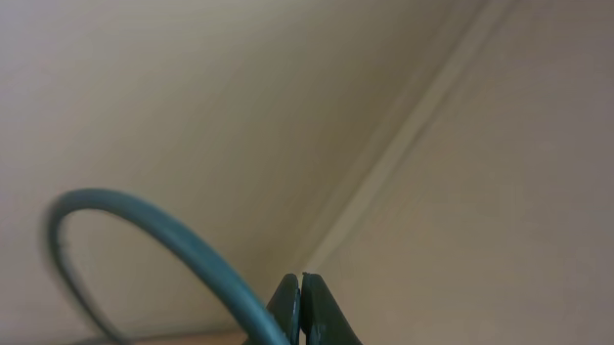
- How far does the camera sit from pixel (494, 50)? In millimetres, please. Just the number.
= 320
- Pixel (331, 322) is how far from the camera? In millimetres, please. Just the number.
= 64
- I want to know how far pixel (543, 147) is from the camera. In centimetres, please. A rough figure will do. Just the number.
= 27
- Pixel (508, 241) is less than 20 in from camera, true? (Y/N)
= Y
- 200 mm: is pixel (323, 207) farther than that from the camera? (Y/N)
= Y
